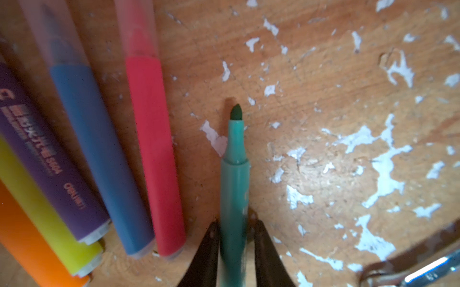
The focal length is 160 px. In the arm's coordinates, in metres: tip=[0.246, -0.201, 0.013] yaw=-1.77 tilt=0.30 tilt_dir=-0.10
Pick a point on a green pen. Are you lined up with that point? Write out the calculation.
Green pen: at (235, 165)
Spot straight below the gripper: (232, 231)
Gap right in the image ~ 0.002 m
Gap up in the image ~ 0.041 m
Image right, in the arm's axes = (cos(yaw), sin(yaw)) = (cos(-1.77), sin(-1.77)) = (-0.198, -0.980)
Image up, in the arm's axes = (-sin(yaw), cos(yaw)) = (0.980, -0.198)
Move = gap right * image right + gap up * image up = 0.002 * (-0.198, -0.980) + 0.041 * (0.980, -0.198) = (0.040, -0.010) m
Goal = tip + move = (0.246, -0.201) + (0.040, -0.010) = (0.286, -0.211) m
Length of the move = sqrt(0.040**2 + (-0.010)**2) = 0.041 m
Lined up (within 0.02 m)? 0.041 >= 0.02, so no
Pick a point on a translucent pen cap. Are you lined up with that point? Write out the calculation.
Translucent pen cap: at (47, 14)
Spot straight below the gripper: (232, 231)
Gap right in the image ~ -0.085 m
Gap up in the image ~ 0.106 m
Image right, in the arm's axes = (cos(yaw), sin(yaw)) = (cos(-1.77), sin(-1.77)) = (-0.198, -0.980)
Image up, in the arm's axes = (-sin(yaw), cos(yaw)) = (0.980, -0.198)
Move = gap right * image right + gap up * image up = -0.085 * (-0.198, -0.980) + 0.106 * (0.980, -0.198) = (0.121, 0.062) m
Goal = tip + move = (0.246, -0.201) + (0.121, 0.062) = (0.367, -0.139) m
Length of the move = sqrt(0.121**2 + 0.062**2) = 0.136 m
Lined up (within 0.02 m)? 0.136 >= 0.02, so no
